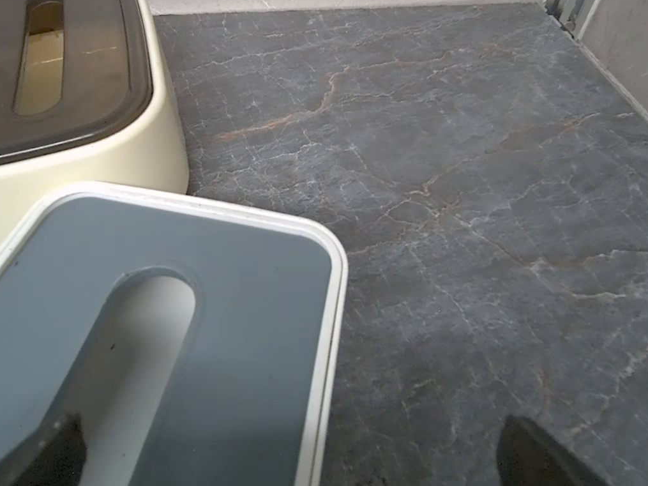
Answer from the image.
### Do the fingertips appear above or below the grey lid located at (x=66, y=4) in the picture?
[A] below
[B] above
[A] below

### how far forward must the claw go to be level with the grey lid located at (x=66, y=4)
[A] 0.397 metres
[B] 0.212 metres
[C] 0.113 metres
[B] 0.212 metres

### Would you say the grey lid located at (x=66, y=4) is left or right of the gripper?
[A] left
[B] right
[A] left

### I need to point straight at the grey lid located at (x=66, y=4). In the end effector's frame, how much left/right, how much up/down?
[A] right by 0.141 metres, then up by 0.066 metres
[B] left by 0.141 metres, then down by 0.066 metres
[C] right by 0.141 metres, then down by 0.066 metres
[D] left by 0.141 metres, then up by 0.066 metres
[D] left by 0.141 metres, then up by 0.066 metres

